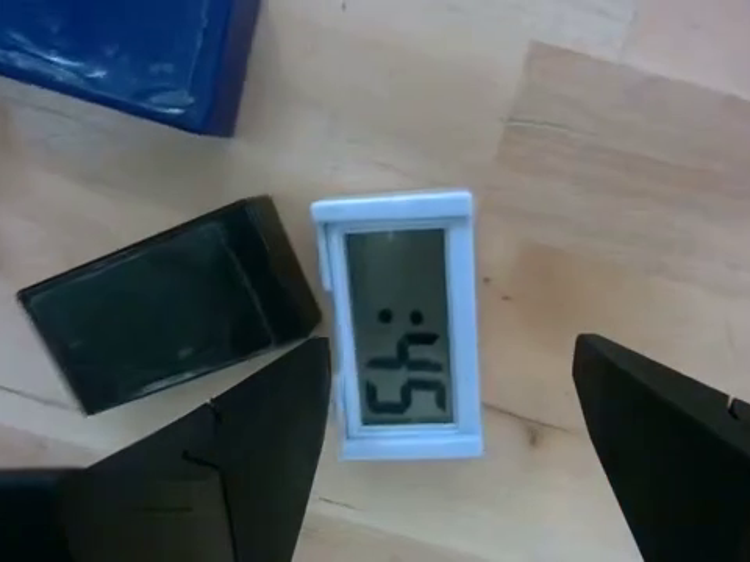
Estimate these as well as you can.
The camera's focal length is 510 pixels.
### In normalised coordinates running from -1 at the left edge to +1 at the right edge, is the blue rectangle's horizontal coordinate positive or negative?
negative

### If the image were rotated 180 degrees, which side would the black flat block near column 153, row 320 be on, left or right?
right

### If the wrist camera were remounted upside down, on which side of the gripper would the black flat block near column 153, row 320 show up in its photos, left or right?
right

